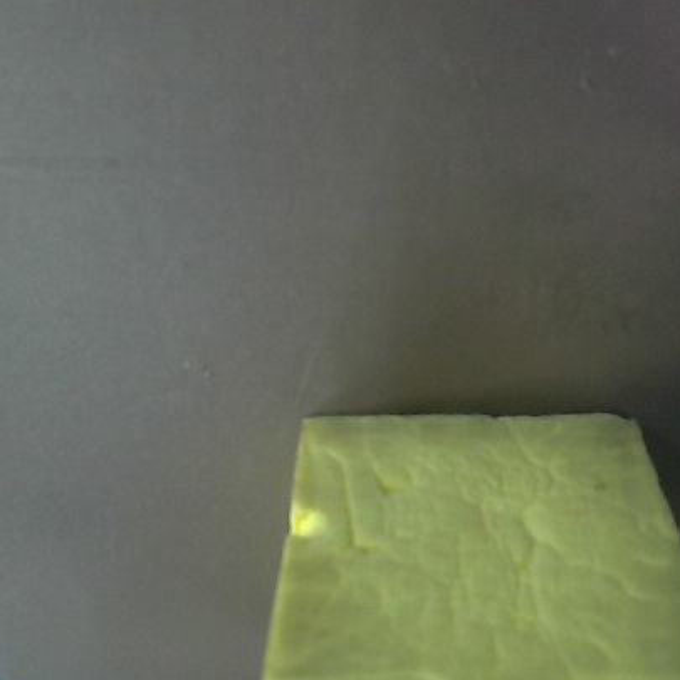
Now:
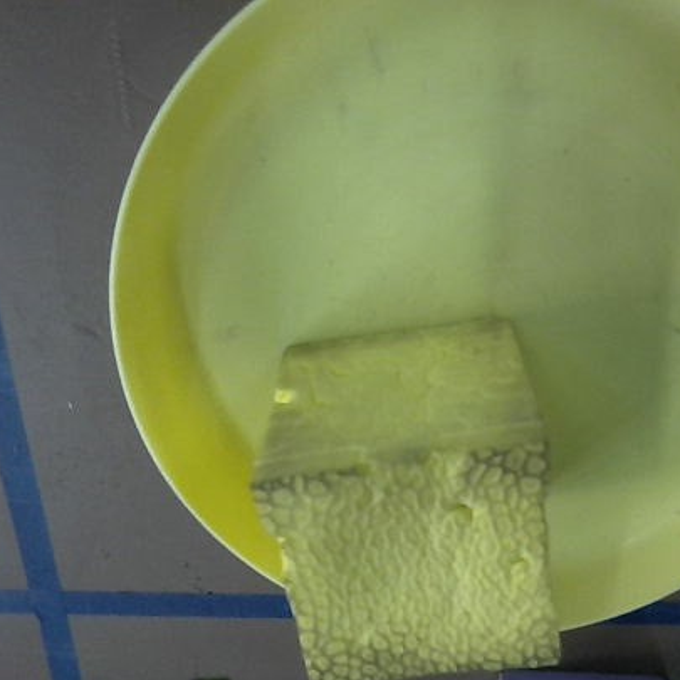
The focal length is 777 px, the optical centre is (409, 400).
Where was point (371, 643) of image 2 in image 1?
out of view
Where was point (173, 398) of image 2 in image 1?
out of view
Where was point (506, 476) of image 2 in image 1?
moved
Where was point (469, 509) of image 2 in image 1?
moved
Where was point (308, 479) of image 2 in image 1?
moved
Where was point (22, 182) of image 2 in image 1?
out of view
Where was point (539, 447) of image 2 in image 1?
moved
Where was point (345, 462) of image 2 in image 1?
moved
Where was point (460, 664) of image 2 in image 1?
out of view
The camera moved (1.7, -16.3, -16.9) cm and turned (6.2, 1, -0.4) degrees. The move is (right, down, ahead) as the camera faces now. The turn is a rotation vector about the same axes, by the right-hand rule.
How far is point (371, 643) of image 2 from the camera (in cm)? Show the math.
In image 1: out of view, so can't triangulate
Depth by eye ≈ 17.2 cm
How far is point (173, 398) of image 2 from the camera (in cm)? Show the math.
In image 1: out of view, so can't triangulate
Depth by eye ≈ 20.1 cm
